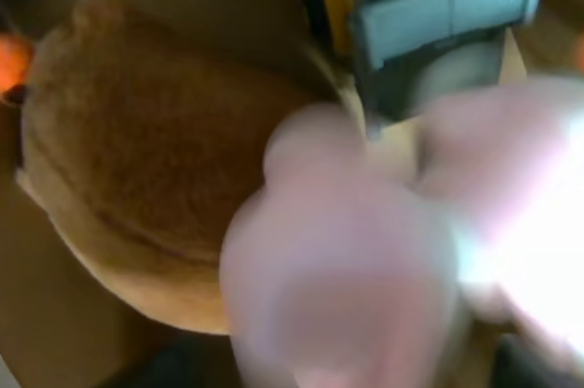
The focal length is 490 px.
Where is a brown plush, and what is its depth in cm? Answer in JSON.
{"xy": [151, 116], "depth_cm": 12.6}
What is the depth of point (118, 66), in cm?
13.0
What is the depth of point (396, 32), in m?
0.121
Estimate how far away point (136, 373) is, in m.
0.078
